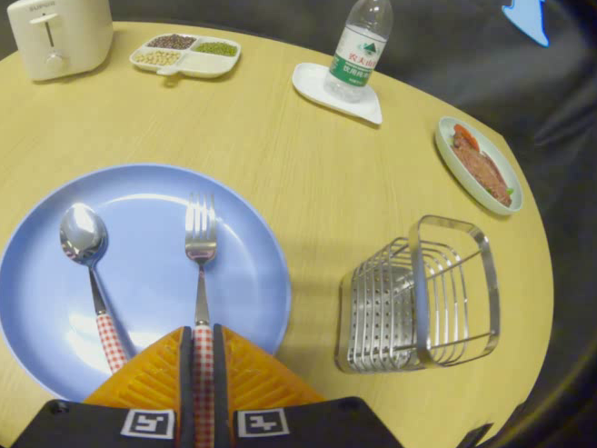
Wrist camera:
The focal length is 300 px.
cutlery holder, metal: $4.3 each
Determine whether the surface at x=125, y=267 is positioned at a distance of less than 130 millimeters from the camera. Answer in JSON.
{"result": false}
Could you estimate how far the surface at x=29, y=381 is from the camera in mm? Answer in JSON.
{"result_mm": 118}
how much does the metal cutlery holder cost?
the metal cutlery holder costs $4.3.
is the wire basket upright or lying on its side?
the wire basket is lying on its side.
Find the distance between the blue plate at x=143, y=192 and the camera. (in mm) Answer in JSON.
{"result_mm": 220}
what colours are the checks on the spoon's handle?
red and white
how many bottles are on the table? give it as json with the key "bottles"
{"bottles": 1}
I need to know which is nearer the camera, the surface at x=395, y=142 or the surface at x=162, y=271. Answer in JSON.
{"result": "surface at x=162, y=271"}
